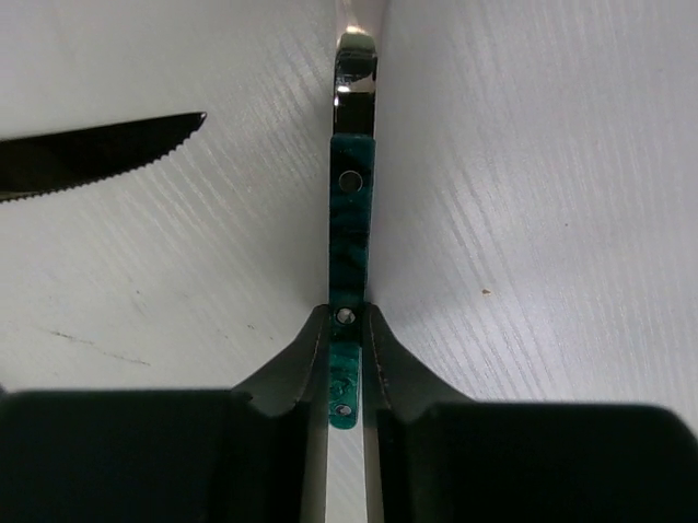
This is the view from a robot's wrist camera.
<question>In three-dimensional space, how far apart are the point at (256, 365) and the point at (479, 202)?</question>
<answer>Roughly 4.0 inches</answer>
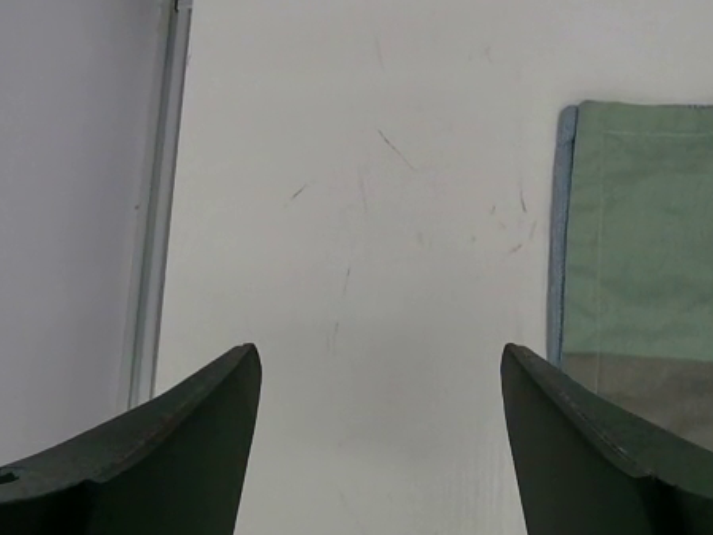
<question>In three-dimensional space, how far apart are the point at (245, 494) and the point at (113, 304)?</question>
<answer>Roughly 7.9 inches</answer>
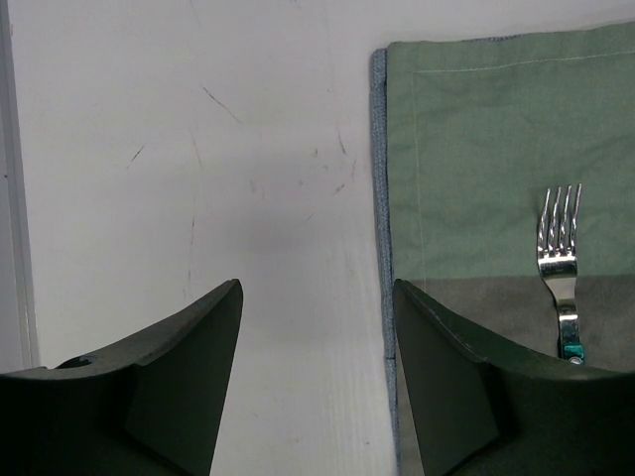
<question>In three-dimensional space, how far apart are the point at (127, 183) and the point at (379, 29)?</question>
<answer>Roughly 8.7 inches</answer>
